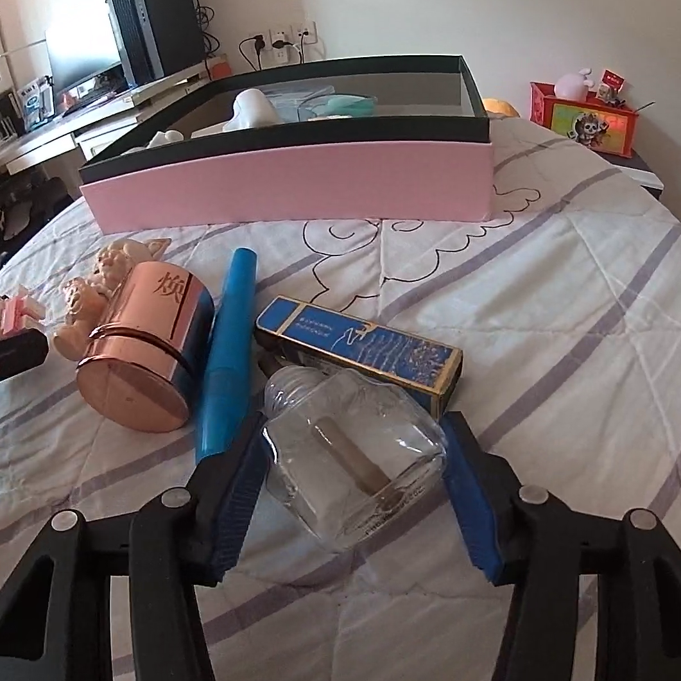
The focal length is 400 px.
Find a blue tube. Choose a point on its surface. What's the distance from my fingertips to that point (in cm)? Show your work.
Where the fingertips would meet: at (354, 431), depth ≈ 12.9 cm
Blue tube: at (228, 371), depth ≈ 12.7 cm
Forward = object depth − fingertip depth = 12.7 − 12.9 = -0.2 cm
Right of the fingertips ≈ -4.2 cm
Down from the fingertips ≈ -2.0 cm
Total distance = √(forward² + right² + down²) = √((-0.2)² + (-4.2)² + (-2.0)²) = 4.7 cm
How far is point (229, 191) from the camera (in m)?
0.221
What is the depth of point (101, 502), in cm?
11.2
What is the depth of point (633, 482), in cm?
9.4
